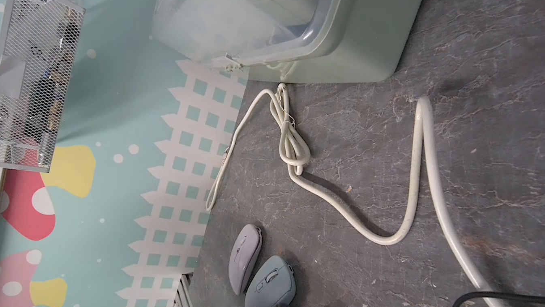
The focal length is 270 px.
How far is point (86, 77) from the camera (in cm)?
55.6
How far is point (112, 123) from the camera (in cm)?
59.4
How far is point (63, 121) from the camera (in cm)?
55.7
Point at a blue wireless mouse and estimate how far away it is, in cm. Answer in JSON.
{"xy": [273, 286], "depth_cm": 34.7}
